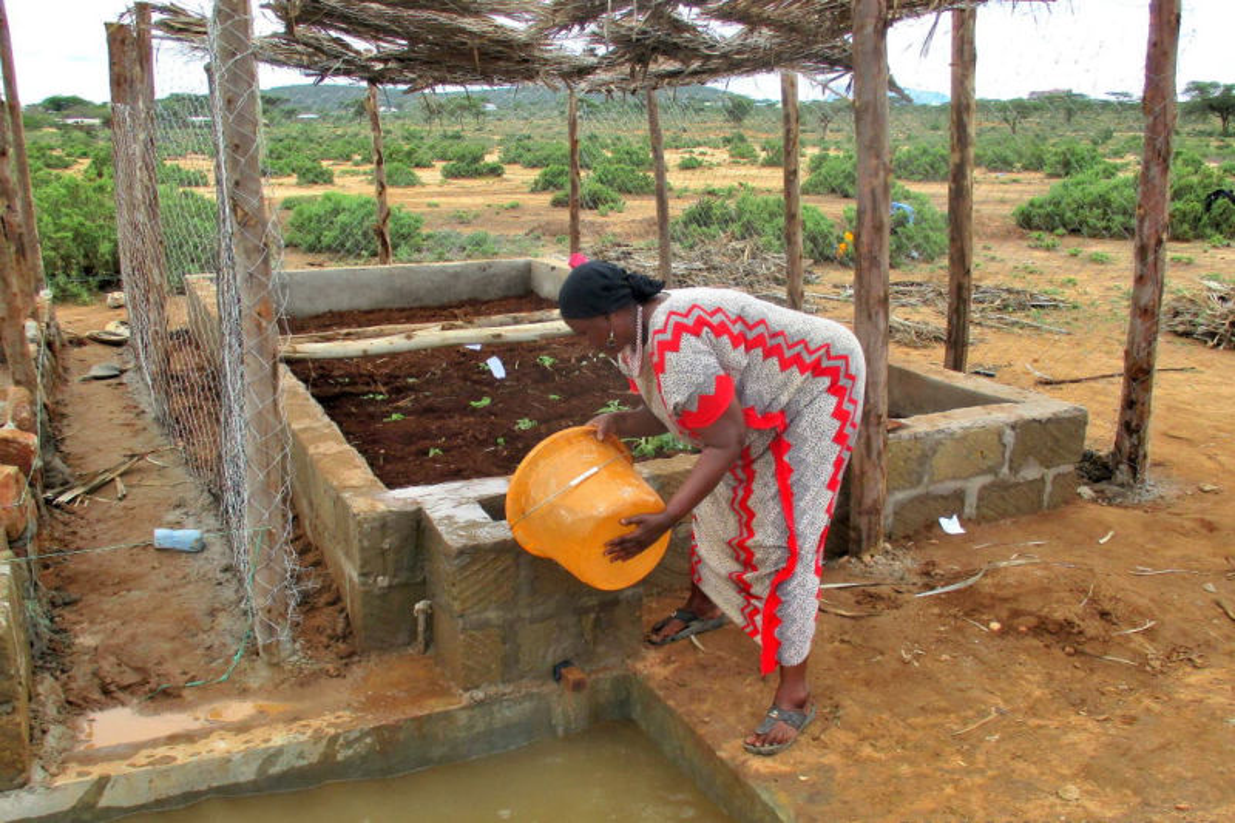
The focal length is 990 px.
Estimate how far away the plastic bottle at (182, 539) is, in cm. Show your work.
Opposite edges: (152, 539), (205, 541)
True span ≈ 24.1 cm
Span in the image = √((205 - 152)² + (541 - 539)²) = 53 px
Distance from the camera = focal length · true span / span in the image = 990 · 24.1 / 53 = 450.2 cm
